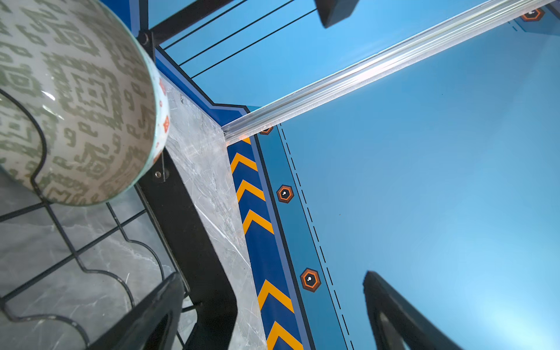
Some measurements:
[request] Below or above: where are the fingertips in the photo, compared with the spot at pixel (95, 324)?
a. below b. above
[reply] b. above
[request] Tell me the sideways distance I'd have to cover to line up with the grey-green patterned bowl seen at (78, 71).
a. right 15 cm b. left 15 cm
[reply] b. left 15 cm
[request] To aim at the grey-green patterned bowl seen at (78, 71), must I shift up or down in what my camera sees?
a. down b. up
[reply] b. up
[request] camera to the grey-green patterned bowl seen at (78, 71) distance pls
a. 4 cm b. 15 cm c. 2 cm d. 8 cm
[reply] b. 15 cm
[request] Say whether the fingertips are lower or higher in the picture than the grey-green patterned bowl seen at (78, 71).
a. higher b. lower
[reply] b. lower
